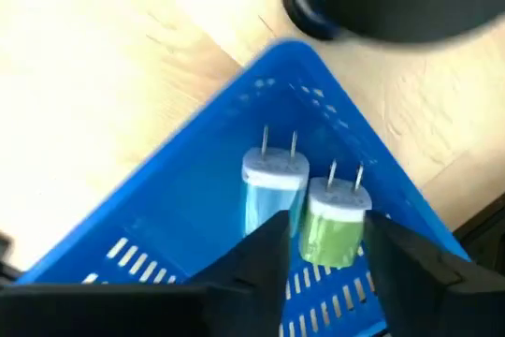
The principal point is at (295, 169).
- What are the components, in m, of the vector that starts at the fingertips and ends at the blue plug? Use camera axes x forward, y left, z up.
= [0.021, 0.022, 0.010]
